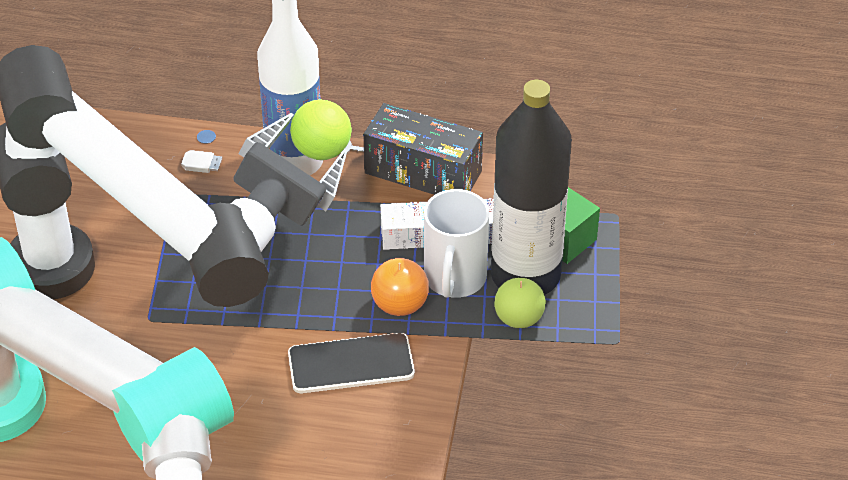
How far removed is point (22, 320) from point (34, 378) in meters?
0.24

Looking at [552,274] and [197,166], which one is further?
[197,166]

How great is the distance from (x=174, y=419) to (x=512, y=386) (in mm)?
1375

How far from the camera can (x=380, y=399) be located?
228.6 centimetres

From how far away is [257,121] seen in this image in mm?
3737

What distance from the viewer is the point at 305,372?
90.65 inches

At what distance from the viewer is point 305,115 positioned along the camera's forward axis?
93.55 inches

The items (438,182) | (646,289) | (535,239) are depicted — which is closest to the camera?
(535,239)

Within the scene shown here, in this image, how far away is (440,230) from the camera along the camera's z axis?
7.896 feet

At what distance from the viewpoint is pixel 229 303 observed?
7.263ft

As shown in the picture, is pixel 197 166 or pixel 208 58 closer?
pixel 197 166

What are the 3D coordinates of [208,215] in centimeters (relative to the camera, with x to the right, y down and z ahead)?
(-24.5, -2.8, 219.9)

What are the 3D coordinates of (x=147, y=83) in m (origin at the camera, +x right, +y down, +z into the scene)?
(-0.544, -0.308, 3.811)

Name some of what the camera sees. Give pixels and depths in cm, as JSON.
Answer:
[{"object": "box", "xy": [422, 151], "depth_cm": 246.6}, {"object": "phone", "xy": [350, 362], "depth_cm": 231.3}]

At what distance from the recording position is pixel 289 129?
2468 millimetres

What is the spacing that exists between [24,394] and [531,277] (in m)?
0.62

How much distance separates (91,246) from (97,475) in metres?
0.33

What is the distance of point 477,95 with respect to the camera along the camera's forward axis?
3788 mm
